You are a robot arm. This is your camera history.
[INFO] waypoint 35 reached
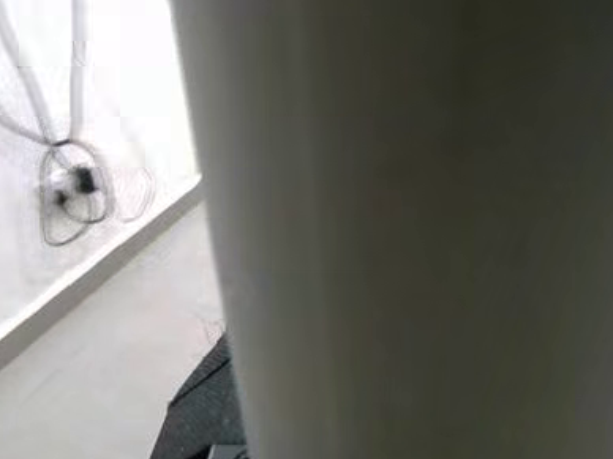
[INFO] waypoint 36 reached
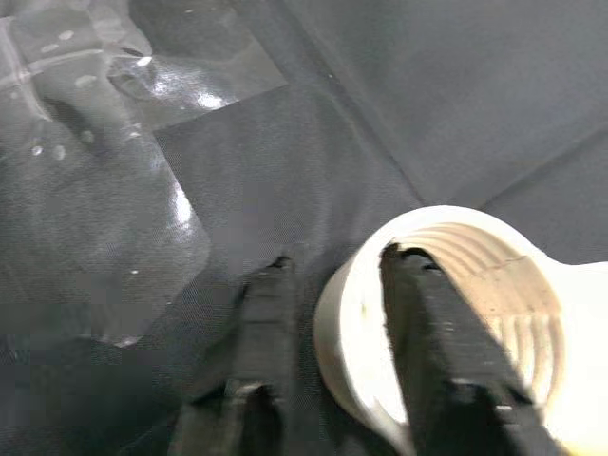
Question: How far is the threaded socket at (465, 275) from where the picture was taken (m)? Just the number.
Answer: 0.158

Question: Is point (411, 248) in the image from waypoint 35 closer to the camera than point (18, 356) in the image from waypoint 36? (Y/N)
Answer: Y

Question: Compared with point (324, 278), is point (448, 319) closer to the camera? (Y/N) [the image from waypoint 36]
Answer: Y

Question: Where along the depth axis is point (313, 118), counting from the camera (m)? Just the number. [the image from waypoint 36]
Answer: 0.172

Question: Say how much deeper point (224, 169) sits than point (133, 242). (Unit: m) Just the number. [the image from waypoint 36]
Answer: 0.024

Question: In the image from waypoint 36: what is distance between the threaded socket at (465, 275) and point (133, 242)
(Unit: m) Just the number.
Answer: 0.129

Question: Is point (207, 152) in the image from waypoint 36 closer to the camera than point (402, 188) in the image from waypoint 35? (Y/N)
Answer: N

